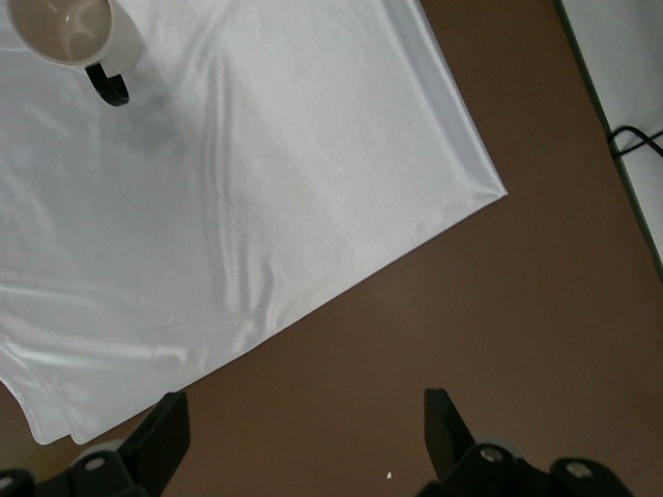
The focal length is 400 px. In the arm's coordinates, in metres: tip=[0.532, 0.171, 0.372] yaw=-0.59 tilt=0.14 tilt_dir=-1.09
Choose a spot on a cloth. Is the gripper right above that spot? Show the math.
Cloth: at (293, 144)
Going straight down, the gripper lands at: (287, 244)
Gap right in the image ≈ 0.012 m
Gap up in the image ≈ 0.127 m
Image right, in the arm's axes = (cos(yaw), sin(yaw)) = (cos(-0.59), sin(-0.59)) = (0.831, -0.556)
Image up, in the arm's axes = (-sin(yaw), cos(yaw)) = (0.556, 0.831)
Move = gap right · image right + gap up · image up = 0.012 · (0.831, -0.556) + 0.127 · (0.556, 0.831) = (0.081, 0.099) m
New position = tip + move = (0.532, 0.171) + (0.081, 0.099) = (0.613, 0.270) m
Distance to move = √(0.081² + 0.099²) = 0.128 m
Lined up (within 0.02 m)? 0.128 ≥ 0.02, so no
